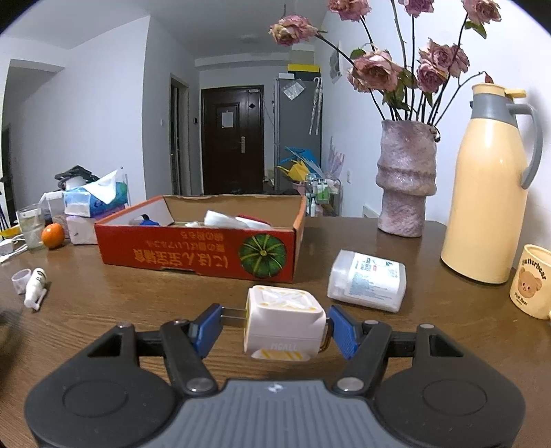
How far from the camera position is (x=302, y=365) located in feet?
0.653

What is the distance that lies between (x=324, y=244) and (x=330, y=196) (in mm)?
1641

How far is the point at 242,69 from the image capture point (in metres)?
3.868

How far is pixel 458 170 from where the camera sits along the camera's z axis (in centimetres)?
32.1

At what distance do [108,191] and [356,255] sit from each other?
519 millimetres

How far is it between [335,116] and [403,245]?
2.039m

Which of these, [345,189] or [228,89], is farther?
[228,89]

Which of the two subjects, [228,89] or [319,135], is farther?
[228,89]

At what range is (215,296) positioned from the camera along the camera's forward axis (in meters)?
0.296

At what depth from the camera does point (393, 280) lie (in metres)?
0.249

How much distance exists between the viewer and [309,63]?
2.986 metres

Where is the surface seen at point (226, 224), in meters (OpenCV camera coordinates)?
(-0.052, -0.025, 0.262)

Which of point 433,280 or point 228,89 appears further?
point 228,89

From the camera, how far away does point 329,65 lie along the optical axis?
214.0 centimetres

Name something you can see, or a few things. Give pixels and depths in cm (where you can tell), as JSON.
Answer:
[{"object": "red box", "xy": [196, 255], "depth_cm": 33.0}, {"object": "printed label", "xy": [367, 281], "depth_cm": 25.7}, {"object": "cream thermos jug", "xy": [489, 193], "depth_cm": 27.0}, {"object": "measuring cup", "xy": [20, 278]}, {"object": "cream bear mug", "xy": [532, 281]}, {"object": "white cube-shaped plug adapter", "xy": [284, 322], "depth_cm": 11.8}]

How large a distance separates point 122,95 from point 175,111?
4.253 ft

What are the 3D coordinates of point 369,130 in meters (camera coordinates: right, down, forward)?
(0.553, -0.701, 1.342)

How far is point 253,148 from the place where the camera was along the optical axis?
4.511m
